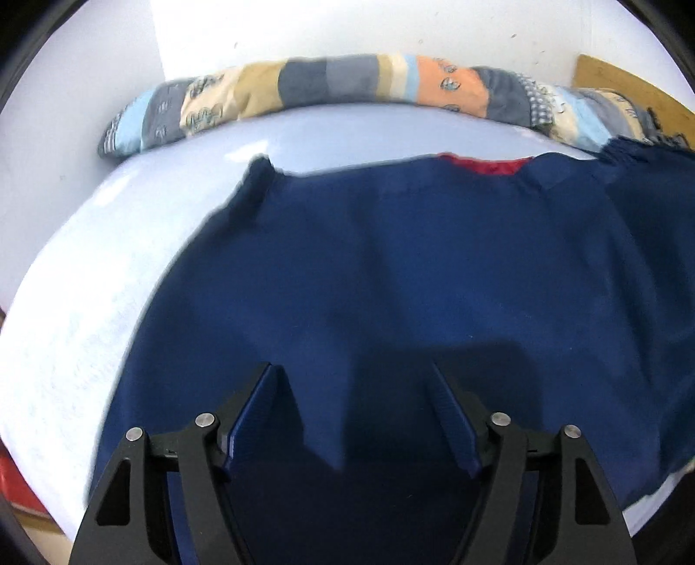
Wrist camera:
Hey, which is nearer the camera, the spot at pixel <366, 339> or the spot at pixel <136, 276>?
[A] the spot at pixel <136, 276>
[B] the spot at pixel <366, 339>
B
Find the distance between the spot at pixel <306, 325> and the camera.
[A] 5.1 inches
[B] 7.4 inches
A
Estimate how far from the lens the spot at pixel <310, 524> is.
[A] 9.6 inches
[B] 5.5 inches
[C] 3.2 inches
C
